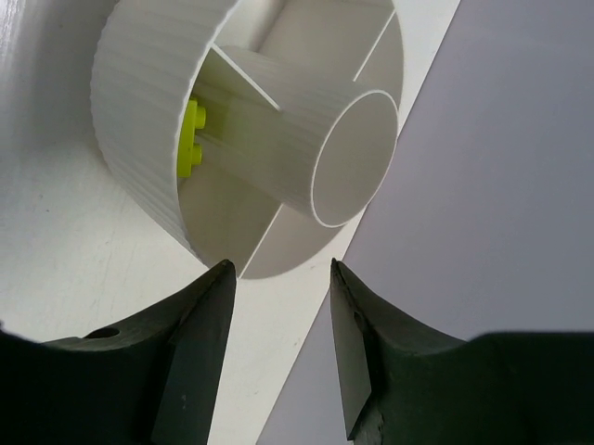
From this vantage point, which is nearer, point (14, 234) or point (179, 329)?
point (179, 329)

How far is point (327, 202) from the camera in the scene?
0.178 meters

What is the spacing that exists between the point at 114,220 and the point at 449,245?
343mm

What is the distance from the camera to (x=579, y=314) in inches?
13.39

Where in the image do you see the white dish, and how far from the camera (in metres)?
(131,111), 0.130 metres

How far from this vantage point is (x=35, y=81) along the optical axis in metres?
0.158

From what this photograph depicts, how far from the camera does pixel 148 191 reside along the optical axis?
142 mm

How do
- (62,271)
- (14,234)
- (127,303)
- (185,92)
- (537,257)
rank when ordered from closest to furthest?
1. (185,92)
2. (14,234)
3. (62,271)
4. (127,303)
5. (537,257)

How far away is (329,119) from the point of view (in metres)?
0.132

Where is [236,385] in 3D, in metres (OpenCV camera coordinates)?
(-0.073, 0.188, 0.433)

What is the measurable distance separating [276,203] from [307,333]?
38.8cm

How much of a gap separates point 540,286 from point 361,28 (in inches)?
12.69

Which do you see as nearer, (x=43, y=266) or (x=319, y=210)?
(x=319, y=210)

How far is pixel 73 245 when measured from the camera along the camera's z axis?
20.5cm

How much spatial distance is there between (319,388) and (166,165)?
0.470 metres

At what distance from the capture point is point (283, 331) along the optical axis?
1.511 ft

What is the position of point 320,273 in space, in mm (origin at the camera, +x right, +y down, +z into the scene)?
(29, 57, 459)

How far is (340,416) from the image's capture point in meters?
0.493
